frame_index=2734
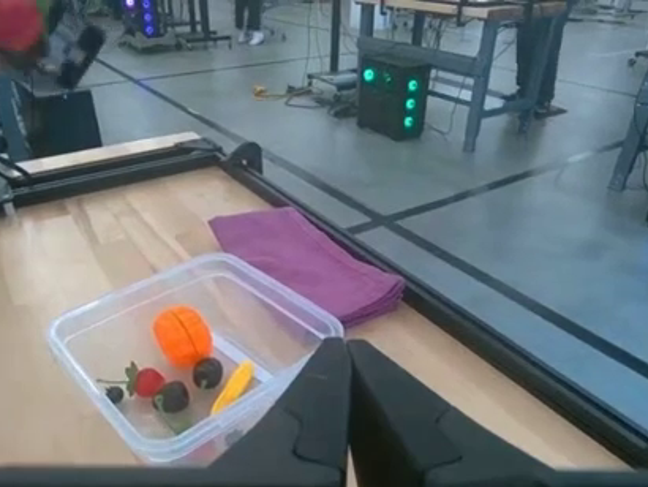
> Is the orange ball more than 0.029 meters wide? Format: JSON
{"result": true}
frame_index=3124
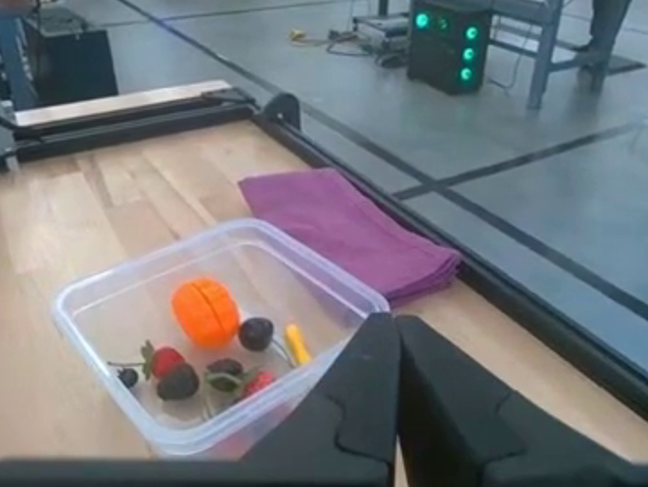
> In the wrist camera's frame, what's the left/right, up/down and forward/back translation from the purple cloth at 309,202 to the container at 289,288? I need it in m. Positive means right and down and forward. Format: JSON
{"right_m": -0.008, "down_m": 0.079, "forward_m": -0.147}
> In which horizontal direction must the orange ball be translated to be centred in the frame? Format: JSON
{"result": "right"}
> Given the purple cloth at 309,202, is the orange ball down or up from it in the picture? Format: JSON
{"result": "down"}
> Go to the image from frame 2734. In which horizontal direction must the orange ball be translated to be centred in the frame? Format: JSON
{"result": "right"}
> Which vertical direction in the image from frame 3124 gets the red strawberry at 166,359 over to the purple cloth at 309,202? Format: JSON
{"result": "up"}
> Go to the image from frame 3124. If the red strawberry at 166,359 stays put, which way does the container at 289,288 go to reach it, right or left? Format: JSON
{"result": "left"}
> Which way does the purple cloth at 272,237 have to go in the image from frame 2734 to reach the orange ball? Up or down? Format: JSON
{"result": "down"}
